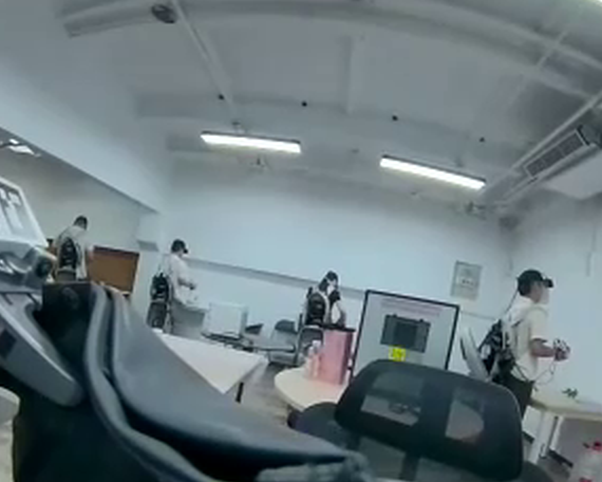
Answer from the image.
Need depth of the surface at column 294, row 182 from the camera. 5275 millimeters
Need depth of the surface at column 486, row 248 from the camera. 4923 millimeters
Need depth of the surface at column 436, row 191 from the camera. 4919 millimeters
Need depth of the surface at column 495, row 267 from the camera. 4855 millimeters
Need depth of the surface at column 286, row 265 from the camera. 5040 millimeters
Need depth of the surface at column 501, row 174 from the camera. 3749 millimeters
